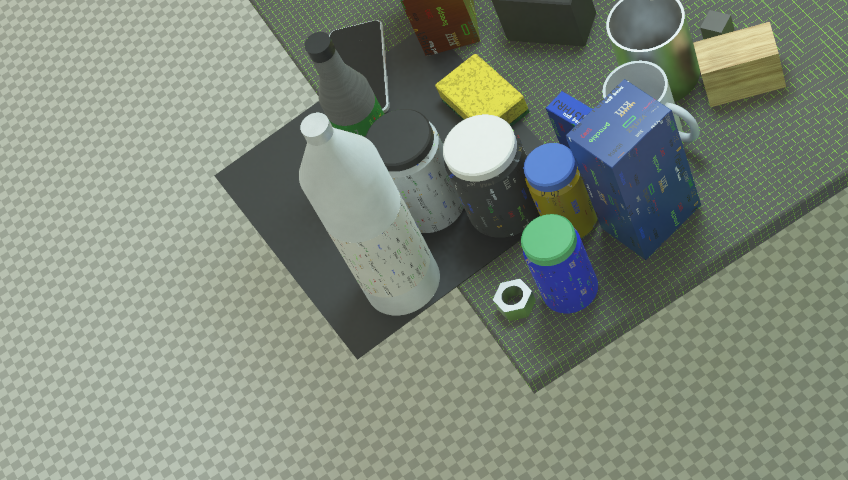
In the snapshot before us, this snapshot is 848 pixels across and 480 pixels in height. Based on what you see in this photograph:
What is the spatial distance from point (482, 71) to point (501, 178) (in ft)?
0.76

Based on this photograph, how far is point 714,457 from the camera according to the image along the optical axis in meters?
2.86

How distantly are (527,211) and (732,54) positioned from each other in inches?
11.35

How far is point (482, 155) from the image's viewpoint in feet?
7.21

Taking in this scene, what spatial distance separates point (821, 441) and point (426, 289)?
822mm

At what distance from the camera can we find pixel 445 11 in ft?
7.88

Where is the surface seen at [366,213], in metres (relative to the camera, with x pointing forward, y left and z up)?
(2.113, 0.060, 0.028)

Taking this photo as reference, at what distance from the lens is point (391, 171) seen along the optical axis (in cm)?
222.3

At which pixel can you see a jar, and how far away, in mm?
[559, 263], 2134 mm

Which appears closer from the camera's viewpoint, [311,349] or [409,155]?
[409,155]

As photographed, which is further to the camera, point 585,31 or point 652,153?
point 585,31

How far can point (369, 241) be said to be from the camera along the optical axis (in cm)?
214.9

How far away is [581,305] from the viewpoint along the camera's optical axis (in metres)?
2.20

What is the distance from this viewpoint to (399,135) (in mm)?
2230

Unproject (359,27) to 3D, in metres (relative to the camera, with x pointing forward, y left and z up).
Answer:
(2.512, 0.080, 0.264)

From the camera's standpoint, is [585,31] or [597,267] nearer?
[597,267]

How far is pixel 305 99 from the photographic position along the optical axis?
3429 mm

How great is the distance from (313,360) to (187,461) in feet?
0.81
